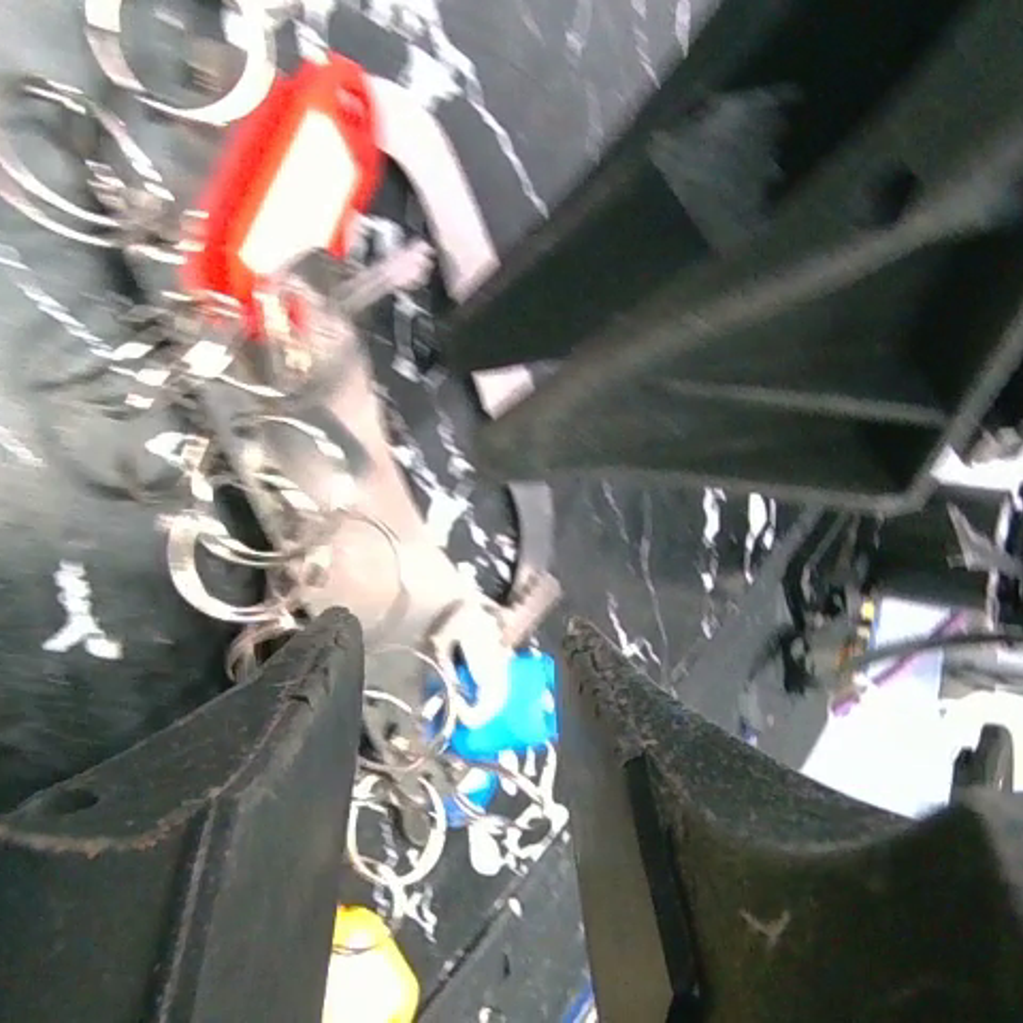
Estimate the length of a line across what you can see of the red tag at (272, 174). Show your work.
True span ~ 2.3 cm
Endpoints: (224, 152), (355, 214)
Apparent span = sqrt((355 - 224)**2 + (214 - 152)**2) = 145 px
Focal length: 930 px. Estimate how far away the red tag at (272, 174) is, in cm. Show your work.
Depth = focal length * true span / apparent span = 930 * 2.3 / 145 = 14.8 cm
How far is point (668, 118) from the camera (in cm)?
15.2
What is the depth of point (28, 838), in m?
0.042
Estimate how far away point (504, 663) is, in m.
0.208
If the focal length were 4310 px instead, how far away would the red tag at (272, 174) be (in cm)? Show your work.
Depth = focal length * true span / apparent span = 4310 * 2.3 / 145 = 68.4 cm
